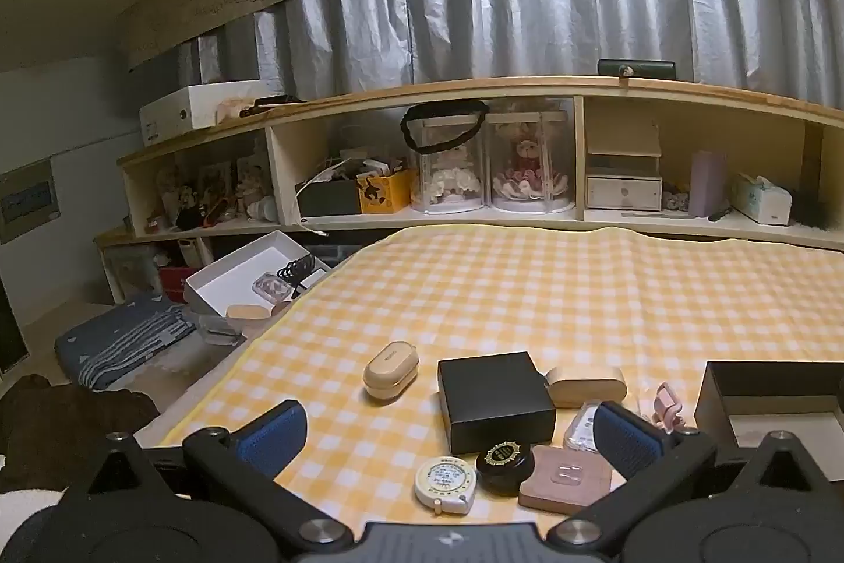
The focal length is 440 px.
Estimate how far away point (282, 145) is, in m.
0.943
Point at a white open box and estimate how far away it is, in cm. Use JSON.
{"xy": [247, 274], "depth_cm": 87.8}
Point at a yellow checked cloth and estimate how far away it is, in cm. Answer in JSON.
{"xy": [567, 298], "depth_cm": 62.0}
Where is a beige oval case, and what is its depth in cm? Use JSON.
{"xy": [391, 373], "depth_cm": 44.9}
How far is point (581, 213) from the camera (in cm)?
81.1
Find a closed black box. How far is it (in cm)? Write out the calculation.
Pixel: (494, 399)
Edge pixels: (441, 412), (551, 400)
Size in the image = sqrt((551 - 441)^2 + (412 - 400)^2) = 111 px
Actual size ≈ 10.2 cm
Distance from the camera = focal length * actual size / size in the image = 440 * 10.2 / 111 = 40.4 cm
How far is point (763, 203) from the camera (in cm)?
74.1
